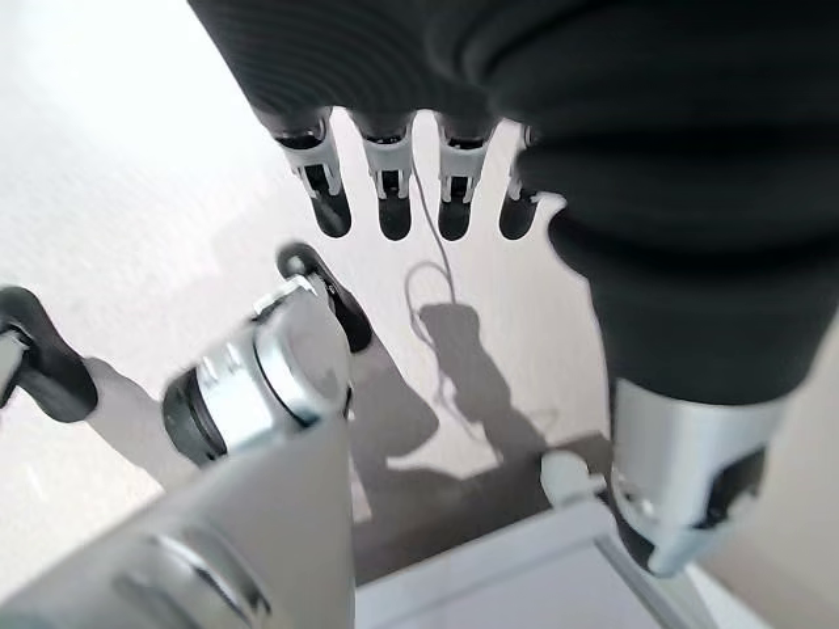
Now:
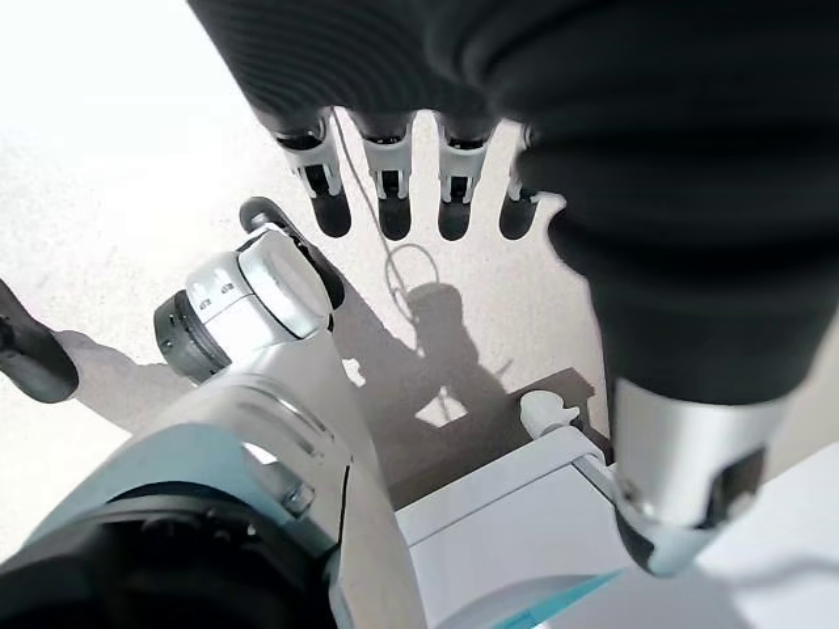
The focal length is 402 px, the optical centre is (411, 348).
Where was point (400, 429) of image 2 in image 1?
[412, 479]
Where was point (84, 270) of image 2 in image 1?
[118, 297]
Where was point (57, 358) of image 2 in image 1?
[78, 382]
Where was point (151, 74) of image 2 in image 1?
[206, 115]
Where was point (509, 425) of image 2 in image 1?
[527, 485]
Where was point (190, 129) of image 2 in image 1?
[238, 169]
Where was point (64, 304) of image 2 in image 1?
[96, 329]
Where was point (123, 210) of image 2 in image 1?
[164, 242]
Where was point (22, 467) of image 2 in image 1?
[32, 484]
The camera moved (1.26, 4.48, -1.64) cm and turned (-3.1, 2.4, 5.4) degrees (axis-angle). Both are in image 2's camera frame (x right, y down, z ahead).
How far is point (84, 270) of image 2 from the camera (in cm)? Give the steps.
In image 1: (118, 297)
Lens distortion: too large to triangulate
Estimated depth ≈ 57.2 cm
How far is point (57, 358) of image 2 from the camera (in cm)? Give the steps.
In image 1: (78, 382)
Lens distortion: too large to triangulate
Estimated depth ≈ 59.0 cm
